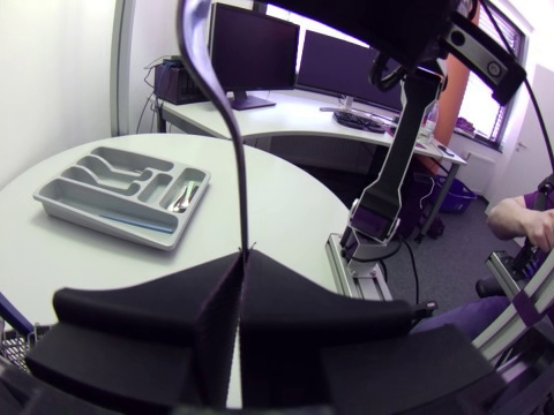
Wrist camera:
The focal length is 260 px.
Question: How far does the camera sit from the fork at pixel (182, 201)? [mm] A rough figure will do. Leave out the unit.
Answer: 559

Question: How far is the point at (224, 36) from where the picture was taken? [mm] A rough figure will do. Leave out the unit.
Answer: 1005

Question: Report the depth value at the point at (305, 262). [mm] A rough figure will do. Leave out the unit.
Answer: 499

